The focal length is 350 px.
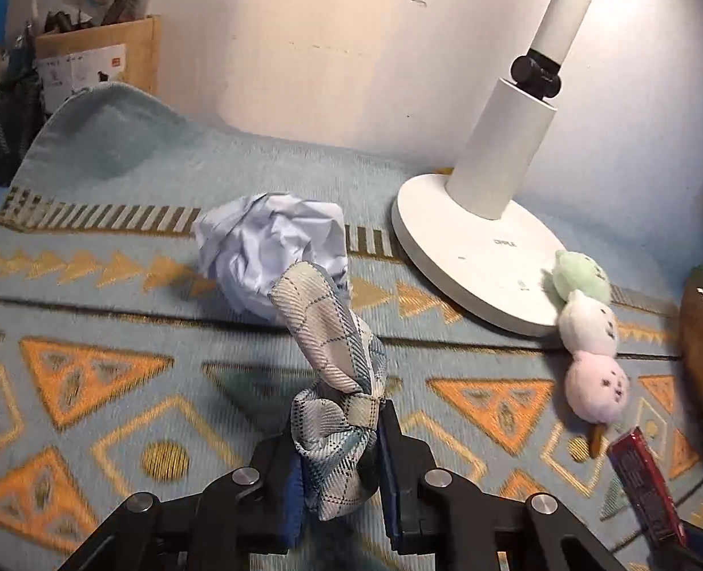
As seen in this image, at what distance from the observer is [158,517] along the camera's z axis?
0.056 m

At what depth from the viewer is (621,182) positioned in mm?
311

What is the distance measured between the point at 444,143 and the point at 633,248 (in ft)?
1.067

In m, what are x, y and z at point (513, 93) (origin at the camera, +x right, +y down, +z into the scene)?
(0.104, -0.127, 0.185)

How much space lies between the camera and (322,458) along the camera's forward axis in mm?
84

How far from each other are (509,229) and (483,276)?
0.255 ft

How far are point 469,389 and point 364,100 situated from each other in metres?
0.235

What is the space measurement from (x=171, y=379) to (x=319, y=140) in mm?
237

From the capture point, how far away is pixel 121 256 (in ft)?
0.529

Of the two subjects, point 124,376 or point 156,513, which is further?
point 124,376

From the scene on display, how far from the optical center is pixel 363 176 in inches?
10.69

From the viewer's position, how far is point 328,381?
0.323ft

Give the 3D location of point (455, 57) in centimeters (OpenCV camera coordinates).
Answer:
(8.5, -18.9, 23.6)

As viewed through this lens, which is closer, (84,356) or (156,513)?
(156,513)

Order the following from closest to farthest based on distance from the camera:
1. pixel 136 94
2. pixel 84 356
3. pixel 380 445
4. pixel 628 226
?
pixel 380 445
pixel 84 356
pixel 136 94
pixel 628 226

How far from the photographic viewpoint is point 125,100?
17.1 cm

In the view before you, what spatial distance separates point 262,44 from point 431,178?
0.566ft

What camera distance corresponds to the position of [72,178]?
177 mm

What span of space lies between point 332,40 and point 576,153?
25.9 cm

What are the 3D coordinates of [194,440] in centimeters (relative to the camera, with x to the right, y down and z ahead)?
(-5.8, 5.6, 11.1)

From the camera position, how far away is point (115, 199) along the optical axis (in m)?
0.192

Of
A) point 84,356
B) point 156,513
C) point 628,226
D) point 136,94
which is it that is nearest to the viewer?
point 156,513

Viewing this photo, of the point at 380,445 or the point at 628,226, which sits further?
the point at 628,226
